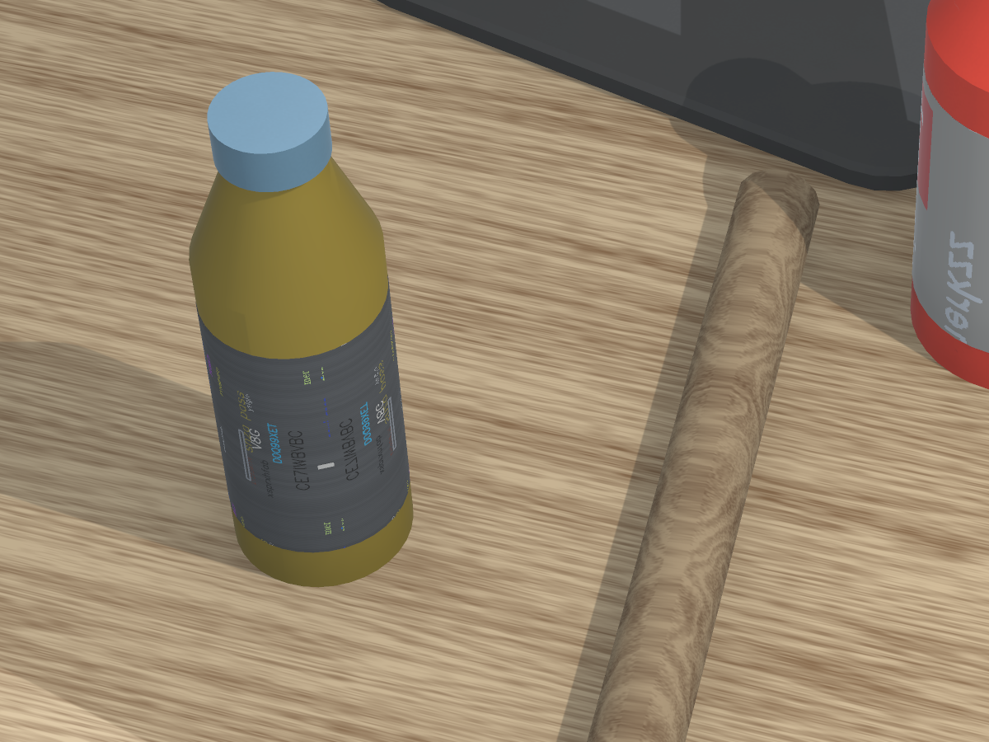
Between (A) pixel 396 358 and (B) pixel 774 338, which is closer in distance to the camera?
(A) pixel 396 358

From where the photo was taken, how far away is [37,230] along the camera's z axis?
101.6 cm

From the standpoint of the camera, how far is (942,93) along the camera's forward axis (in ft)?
2.912

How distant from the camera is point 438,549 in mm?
919

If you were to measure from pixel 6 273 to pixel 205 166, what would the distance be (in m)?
0.073

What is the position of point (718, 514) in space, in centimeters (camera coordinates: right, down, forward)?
(6.1, 3.9, 89.2)

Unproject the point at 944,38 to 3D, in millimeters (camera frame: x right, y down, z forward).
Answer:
(120, -89, 880)

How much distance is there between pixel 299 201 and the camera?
822mm

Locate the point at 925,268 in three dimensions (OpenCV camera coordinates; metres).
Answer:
(0.123, -0.029, 0.940)

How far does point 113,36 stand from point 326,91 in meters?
0.077

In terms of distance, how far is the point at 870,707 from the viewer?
874mm

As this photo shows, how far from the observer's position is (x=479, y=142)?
1032mm

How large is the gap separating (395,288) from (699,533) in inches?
5.93

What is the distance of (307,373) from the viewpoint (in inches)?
33.46

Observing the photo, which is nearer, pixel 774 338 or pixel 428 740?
pixel 428 740

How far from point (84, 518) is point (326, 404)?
10.9cm

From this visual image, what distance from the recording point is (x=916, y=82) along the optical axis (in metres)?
1.025

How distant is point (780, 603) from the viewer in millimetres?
900

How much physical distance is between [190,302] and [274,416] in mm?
137

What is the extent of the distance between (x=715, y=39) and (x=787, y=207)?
9.5 centimetres

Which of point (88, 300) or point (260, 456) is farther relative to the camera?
point (88, 300)
